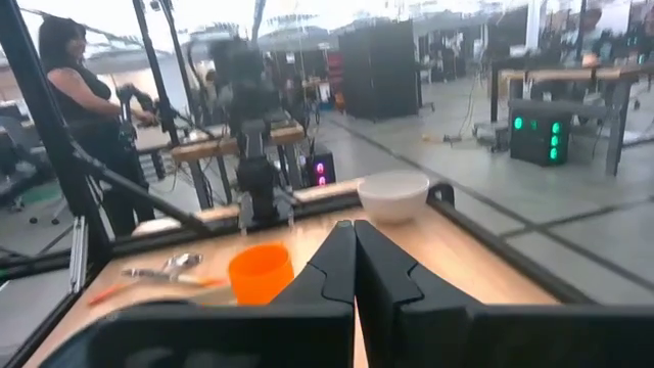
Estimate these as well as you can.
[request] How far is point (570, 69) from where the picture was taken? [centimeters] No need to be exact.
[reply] roughly 324 centimeters
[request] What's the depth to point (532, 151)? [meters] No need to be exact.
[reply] roughly 3.51 meters
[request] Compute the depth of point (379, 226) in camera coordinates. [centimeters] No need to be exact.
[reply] roughly 69 centimeters
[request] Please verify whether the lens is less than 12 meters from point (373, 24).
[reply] yes
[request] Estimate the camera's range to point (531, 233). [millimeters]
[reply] roughly 2233 millimeters
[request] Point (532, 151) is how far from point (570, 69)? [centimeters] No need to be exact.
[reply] roughly 87 centimeters
